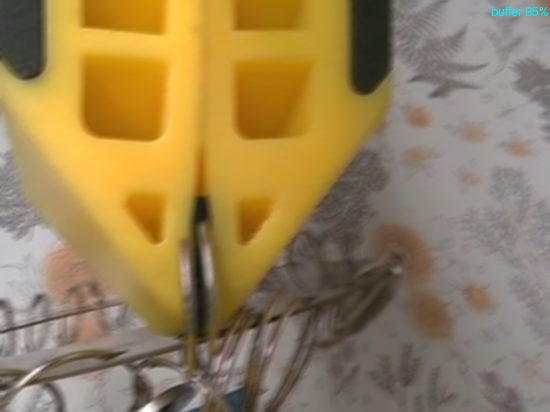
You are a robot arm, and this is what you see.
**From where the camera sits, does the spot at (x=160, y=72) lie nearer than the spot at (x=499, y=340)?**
yes

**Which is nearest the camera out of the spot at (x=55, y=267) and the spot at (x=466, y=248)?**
Going with the spot at (x=55, y=267).

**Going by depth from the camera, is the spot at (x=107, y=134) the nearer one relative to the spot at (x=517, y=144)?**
yes

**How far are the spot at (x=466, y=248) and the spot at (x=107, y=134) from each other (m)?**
Somewhere around 0.354 meters.

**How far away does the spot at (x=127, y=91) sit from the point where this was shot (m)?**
About 0.078 meters from the camera.

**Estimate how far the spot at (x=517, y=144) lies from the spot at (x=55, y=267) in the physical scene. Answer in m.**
~0.340 meters

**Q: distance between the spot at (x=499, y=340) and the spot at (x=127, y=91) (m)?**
Straight line: 0.348 meters.

